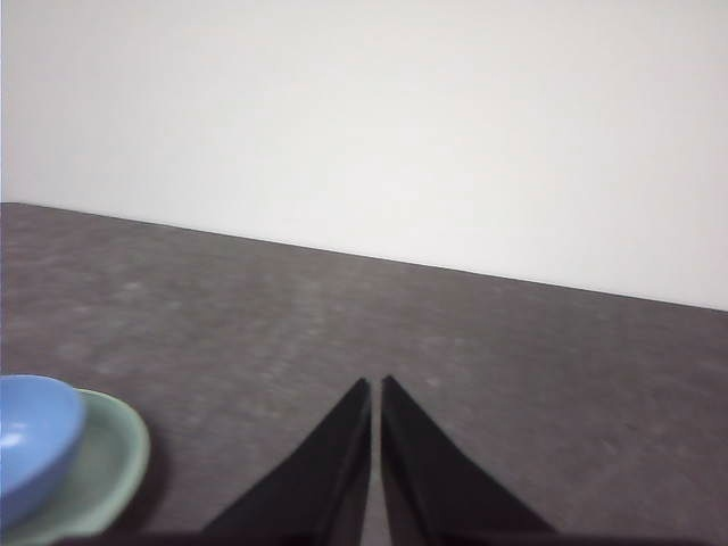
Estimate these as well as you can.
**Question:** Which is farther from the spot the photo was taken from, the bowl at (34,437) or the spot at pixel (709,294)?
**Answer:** the spot at pixel (709,294)

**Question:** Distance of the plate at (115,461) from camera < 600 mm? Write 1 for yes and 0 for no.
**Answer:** 1

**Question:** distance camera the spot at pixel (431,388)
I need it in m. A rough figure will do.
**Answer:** 0.52 m

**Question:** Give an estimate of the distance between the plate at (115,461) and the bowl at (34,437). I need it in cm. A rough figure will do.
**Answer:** 7 cm

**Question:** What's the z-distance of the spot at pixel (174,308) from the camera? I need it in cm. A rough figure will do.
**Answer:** 63 cm

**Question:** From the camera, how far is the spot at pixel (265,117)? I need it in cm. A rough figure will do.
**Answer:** 74 cm

